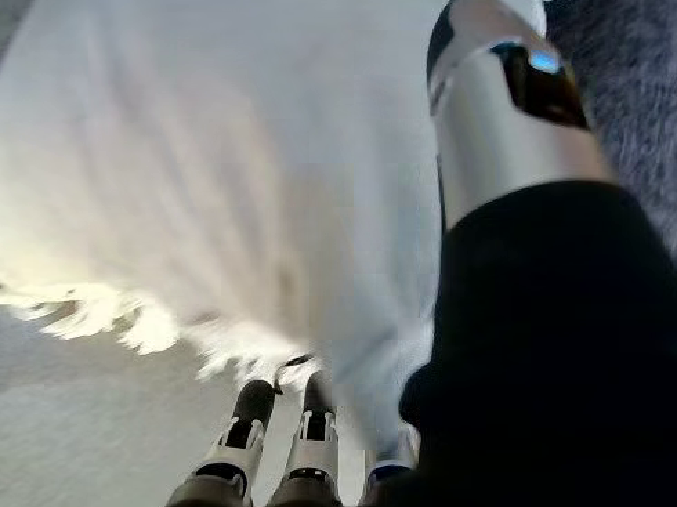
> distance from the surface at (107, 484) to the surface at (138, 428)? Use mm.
approx 40 millimeters
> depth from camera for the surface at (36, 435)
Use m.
Its depth is about 0.271 meters.
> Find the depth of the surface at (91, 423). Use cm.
I'd say 28.9 centimeters.
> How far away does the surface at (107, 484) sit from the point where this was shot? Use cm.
Maybe 28.9 centimeters.
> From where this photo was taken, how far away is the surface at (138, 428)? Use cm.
Roughly 30.6 centimeters.
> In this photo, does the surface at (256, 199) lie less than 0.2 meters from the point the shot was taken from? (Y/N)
Y
